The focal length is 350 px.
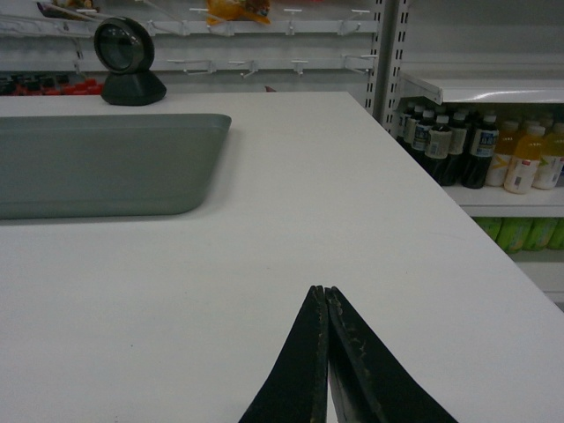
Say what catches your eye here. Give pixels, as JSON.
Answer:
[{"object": "white shelf", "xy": [480, 86]}]

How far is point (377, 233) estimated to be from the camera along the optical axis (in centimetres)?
27.5

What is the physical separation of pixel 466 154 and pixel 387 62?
0.400m

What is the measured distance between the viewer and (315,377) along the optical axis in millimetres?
66

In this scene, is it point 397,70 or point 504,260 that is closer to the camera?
point 504,260

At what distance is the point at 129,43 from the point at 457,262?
2.059 feet

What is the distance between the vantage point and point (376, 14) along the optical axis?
1087 millimetres

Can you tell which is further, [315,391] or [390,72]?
[390,72]

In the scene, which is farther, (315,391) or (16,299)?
(16,299)

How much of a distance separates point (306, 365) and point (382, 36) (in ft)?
4.106

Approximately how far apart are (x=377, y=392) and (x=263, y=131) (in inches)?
18.46

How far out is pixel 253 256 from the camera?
0.247 metres

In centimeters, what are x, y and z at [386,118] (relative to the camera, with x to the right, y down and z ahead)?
(34.2, -35.2, 123.6)

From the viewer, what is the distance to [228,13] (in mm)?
1035

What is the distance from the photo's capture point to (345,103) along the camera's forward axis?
0.654m

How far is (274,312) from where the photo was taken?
0.203m

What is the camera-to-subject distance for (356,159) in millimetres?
411

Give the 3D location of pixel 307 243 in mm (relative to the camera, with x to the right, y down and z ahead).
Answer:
(13, 19, 262)
